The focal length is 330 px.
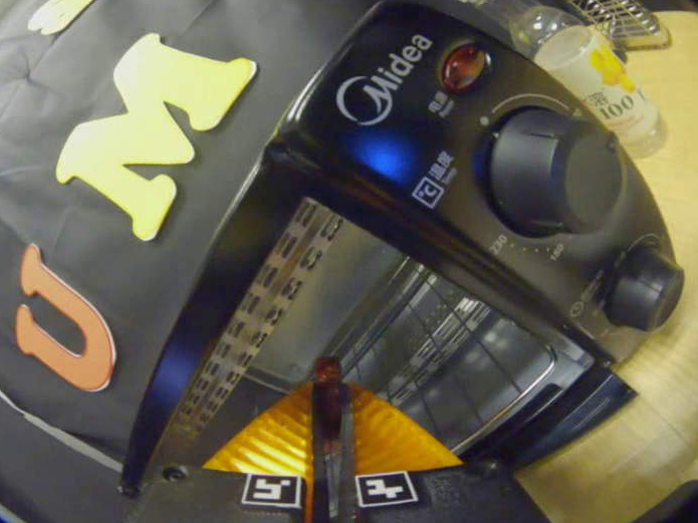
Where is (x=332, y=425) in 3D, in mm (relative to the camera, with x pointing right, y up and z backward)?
(-5, -71, -109)

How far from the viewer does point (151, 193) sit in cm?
41.4

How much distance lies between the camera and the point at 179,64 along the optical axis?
36.7cm

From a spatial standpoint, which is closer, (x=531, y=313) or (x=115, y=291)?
(x=531, y=313)

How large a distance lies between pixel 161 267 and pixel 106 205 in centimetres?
15.6

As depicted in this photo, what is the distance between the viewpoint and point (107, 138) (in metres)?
0.38

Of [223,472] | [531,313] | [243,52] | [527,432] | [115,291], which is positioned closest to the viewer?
[223,472]

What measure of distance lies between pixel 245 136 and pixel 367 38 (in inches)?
16.07

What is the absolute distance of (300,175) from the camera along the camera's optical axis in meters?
0.07

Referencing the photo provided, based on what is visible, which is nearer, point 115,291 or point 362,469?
point 362,469

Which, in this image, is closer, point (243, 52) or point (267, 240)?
point (267, 240)

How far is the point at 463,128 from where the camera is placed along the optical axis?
2.76 inches

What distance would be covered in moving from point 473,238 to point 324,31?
0.49 meters

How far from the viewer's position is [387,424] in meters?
0.10

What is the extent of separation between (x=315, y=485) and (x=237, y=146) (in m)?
0.46

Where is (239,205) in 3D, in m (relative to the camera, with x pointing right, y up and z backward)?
(-0.028, 0.016, -0.078)

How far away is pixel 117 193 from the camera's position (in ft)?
1.33

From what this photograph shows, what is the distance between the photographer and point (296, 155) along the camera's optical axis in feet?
0.23

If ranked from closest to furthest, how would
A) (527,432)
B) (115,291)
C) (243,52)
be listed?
(527,432), (243,52), (115,291)

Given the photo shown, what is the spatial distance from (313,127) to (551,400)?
171 millimetres

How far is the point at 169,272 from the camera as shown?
1.441 feet

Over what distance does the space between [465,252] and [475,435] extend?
142mm

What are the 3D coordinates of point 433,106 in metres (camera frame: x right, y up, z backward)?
(0.021, 0.042, -0.068)
